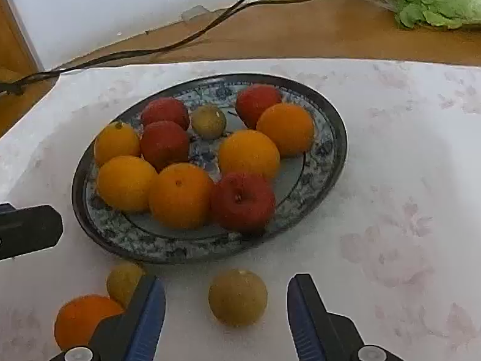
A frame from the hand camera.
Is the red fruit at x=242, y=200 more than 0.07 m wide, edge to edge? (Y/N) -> N
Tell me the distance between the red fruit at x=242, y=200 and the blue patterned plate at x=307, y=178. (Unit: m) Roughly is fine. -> 0.05 m
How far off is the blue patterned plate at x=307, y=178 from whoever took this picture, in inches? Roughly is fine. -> 8 in
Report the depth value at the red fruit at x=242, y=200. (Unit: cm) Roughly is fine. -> 17 cm
